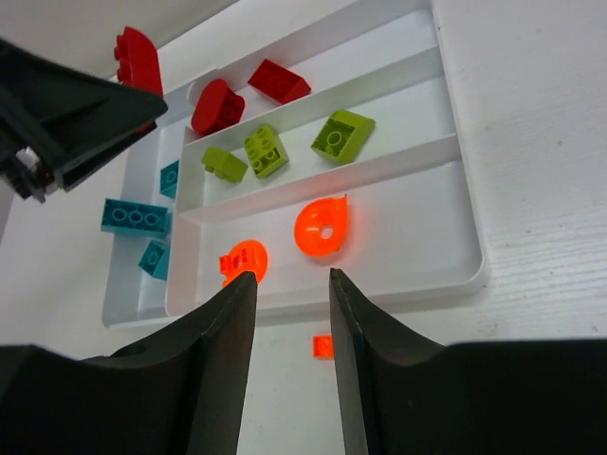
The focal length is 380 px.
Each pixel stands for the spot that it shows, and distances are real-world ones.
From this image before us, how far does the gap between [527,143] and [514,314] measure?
4.63 inches

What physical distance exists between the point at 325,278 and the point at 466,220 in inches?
4.47

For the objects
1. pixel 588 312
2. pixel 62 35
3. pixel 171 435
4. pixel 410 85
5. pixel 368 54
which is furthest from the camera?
pixel 62 35

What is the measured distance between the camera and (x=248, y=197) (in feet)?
1.098

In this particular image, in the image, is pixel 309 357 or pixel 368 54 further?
pixel 368 54

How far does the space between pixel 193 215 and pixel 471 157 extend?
253 mm

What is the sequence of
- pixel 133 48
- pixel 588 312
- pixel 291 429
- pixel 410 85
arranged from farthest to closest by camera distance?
1. pixel 410 85
2. pixel 291 429
3. pixel 133 48
4. pixel 588 312

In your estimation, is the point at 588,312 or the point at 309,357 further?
the point at 309,357

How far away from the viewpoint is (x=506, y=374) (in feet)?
0.105

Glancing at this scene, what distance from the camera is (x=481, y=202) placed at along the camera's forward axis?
0.854 feet

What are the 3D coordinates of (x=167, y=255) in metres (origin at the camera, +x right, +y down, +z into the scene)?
(-0.140, 0.026, 0.380)

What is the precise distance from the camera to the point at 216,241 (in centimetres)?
37.4

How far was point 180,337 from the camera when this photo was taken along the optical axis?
0.083m

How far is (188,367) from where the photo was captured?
0.214 feet

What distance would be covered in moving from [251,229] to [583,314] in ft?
0.851

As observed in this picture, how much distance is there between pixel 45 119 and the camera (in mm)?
199

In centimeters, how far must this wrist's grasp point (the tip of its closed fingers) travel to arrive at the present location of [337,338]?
4.4

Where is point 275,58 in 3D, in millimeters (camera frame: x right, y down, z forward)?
(-31, -178, 386)

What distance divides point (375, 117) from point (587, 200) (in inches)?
6.63

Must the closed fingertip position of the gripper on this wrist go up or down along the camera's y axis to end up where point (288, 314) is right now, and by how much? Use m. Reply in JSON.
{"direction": "down", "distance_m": 0.051}

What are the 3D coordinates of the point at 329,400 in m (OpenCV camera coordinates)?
(0.018, 0.125, 0.273)

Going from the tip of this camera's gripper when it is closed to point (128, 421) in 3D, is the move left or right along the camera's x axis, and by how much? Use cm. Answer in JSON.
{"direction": "left", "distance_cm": 1.9}

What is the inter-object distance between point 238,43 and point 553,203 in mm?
395

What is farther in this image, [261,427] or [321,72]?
[321,72]

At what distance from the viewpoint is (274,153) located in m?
0.339

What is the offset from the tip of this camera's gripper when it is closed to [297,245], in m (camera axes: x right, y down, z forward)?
(-0.002, -0.005, 0.176)

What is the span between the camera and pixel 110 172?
0.530 meters
